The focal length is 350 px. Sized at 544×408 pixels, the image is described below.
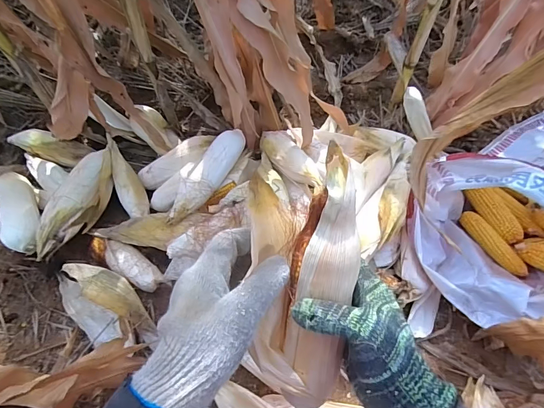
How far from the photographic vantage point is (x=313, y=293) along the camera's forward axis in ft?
0.93

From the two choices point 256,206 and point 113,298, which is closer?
point 256,206

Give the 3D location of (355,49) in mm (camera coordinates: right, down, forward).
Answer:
(287, -531, 1211)

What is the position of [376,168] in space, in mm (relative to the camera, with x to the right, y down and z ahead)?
(234, -80, 783)

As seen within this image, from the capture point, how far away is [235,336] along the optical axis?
241 mm

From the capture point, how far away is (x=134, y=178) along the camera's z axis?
0.85 metres

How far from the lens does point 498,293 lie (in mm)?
656

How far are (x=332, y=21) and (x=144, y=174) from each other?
0.82 metres

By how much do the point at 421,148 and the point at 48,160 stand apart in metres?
0.92

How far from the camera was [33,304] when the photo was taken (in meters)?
0.76

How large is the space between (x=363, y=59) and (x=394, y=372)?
45.97 inches

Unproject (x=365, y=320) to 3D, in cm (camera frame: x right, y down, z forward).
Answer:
(6.8, 8.5, 25.7)

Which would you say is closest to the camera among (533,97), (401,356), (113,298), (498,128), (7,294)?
(401,356)

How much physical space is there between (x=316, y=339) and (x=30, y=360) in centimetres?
64.8

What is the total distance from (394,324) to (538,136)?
909 mm

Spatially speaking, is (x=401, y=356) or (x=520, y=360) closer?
(x=401, y=356)

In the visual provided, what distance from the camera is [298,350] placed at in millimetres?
313

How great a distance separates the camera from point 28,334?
71.9 cm

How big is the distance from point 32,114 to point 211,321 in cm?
111.8

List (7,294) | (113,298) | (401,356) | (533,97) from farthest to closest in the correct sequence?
(7,294)
(113,298)
(533,97)
(401,356)

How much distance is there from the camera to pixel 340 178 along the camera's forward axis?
25.6 cm

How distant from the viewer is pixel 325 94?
1.07m

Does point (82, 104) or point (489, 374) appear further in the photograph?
point (82, 104)
